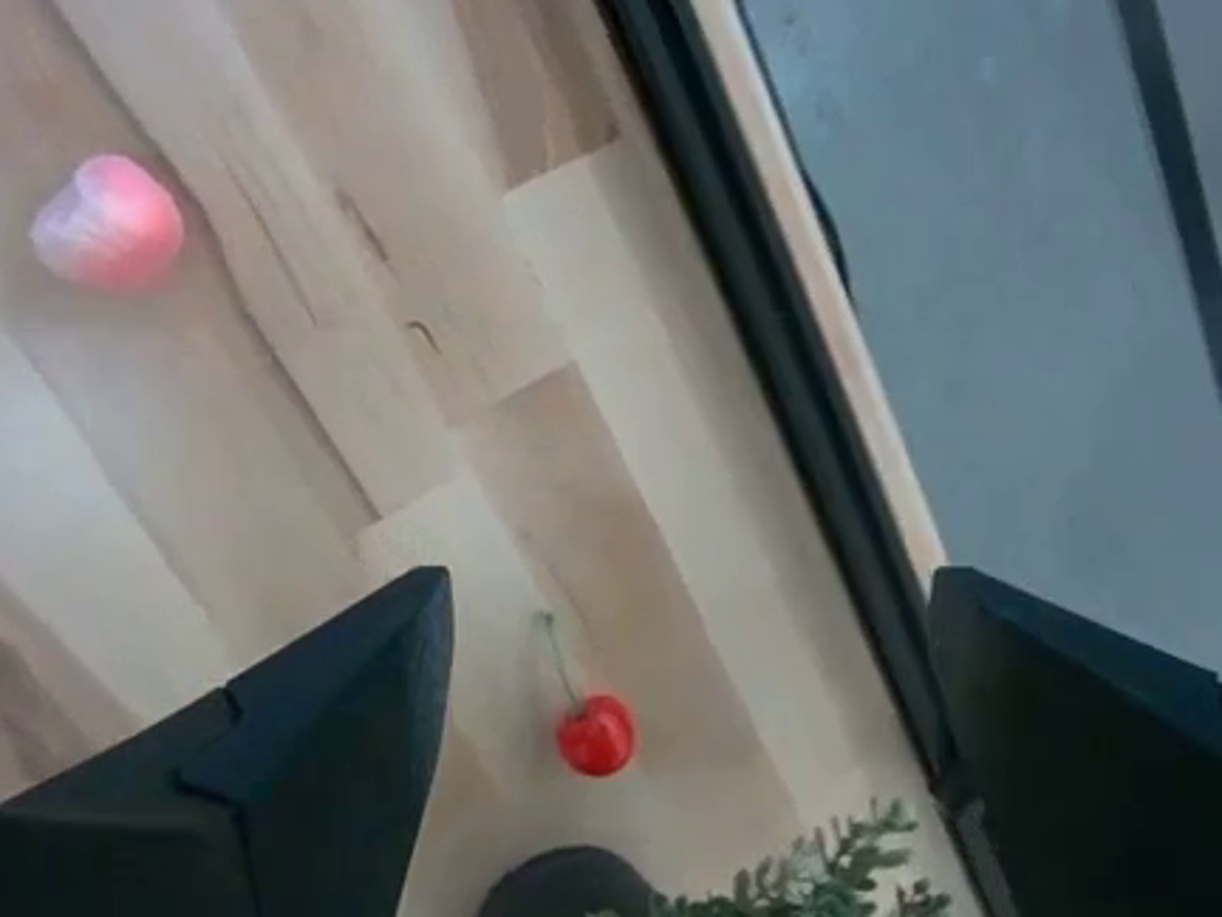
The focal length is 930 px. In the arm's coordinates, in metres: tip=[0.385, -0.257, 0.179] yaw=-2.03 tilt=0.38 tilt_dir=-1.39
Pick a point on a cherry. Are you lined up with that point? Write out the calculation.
Cherry: at (595, 731)
Where the gripper would land: (476, 433)
Error right in the image ≈ 0.034 m
Error up in the image ≈ -0.095 m
Image right, in the arm's axes = (cos(yaw), sin(yaw)) = (cos(-2.03), sin(-2.03)) = (-0.443, -0.896)
Image up, in the arm's axes = (-sin(yaw), cos(yaw)) = (0.896, -0.443)
Move = error right × image right + error up × image up = 0.034 × (-0.443, -0.896) + (-0.095) × (0.896, -0.443) = (-0.100, 0.012) m
New position = tip + move = (0.385, -0.257) + (-0.100, 0.012) = (0.285, -0.245) m
Distance to move = √((-0.100)² + 0.012²) = 0.101 m
Lined up (within 0.02 m)? 0.101 ≥ 0.02, so no
